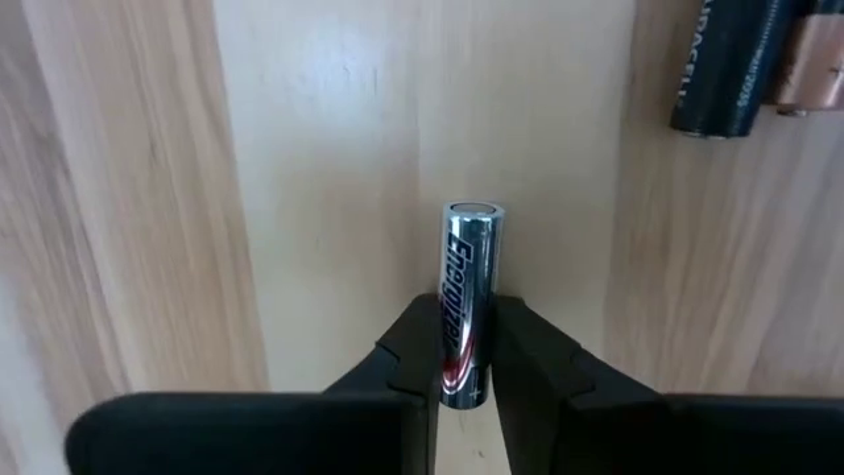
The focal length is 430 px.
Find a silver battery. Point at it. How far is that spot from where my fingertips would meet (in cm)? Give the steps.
Where the fingertips would meet: at (466, 316), depth ~ 11.0 cm
Silver battery: at (467, 302), depth ~ 8.7 cm
Ahead = object depth - fingertip depth = 8.7 - 11.0 = -2.3 cm
Right of the fingertips ~ -0.2 cm
Down from the fingertips ~ -0.7 cm
Distance = sqrt(ahead**2 + right**2 + down**2) = sqrt((-2.3)**2 + (-0.2)**2 + (-0.7)**2) = 2.4 cm
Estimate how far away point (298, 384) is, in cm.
10.7
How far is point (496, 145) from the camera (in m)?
0.079
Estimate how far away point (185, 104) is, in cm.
8.3
